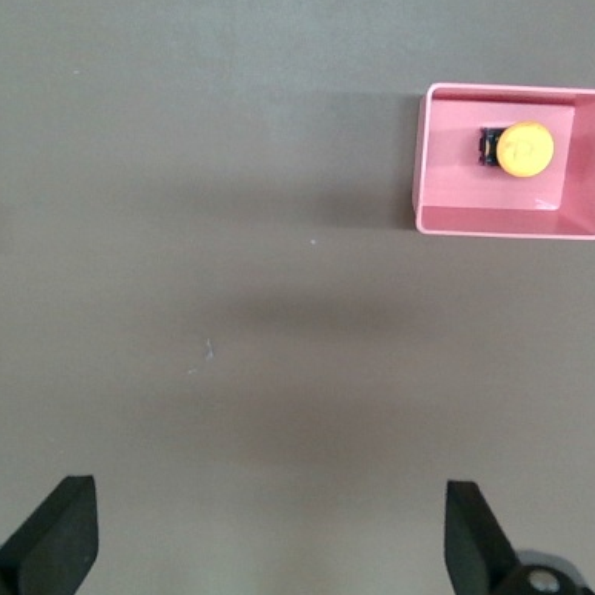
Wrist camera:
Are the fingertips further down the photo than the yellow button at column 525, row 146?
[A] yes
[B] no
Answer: A
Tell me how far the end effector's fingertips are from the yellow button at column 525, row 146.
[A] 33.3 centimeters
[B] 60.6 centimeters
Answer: A
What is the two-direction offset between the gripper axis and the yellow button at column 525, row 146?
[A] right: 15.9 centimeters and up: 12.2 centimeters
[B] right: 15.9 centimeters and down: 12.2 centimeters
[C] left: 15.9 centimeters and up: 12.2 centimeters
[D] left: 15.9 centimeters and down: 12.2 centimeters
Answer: A
